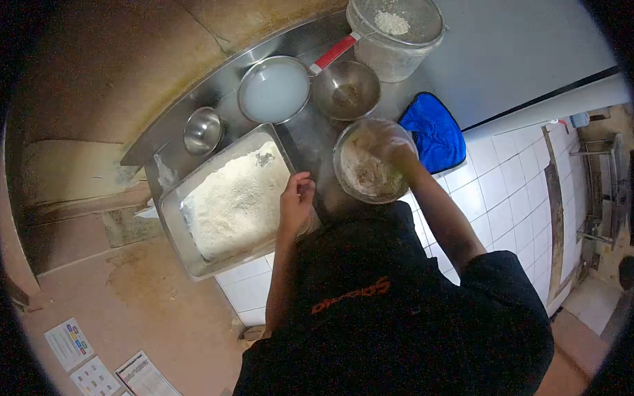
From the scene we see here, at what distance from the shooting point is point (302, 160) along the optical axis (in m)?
0.66

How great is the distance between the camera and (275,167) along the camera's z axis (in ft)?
2.15

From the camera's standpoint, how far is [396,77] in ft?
1.72

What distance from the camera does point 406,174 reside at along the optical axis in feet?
1.41

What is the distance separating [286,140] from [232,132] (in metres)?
0.21

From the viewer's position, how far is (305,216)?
1.553 feet

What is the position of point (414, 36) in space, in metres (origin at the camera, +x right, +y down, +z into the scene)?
(0.251, -0.423, 0.387)

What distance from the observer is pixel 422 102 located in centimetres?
56.6

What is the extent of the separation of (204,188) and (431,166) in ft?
2.52

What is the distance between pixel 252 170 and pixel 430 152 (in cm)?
56.5

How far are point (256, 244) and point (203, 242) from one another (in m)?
0.25

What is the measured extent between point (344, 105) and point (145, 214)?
1315 mm

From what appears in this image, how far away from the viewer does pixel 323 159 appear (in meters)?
0.64

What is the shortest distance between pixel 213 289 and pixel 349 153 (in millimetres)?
1627

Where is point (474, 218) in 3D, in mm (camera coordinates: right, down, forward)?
(1279, 167, 1378)

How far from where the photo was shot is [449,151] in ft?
1.86

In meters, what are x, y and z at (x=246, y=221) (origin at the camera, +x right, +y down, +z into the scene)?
(-0.225, 0.074, 0.649)

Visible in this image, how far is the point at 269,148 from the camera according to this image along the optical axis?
2.148ft
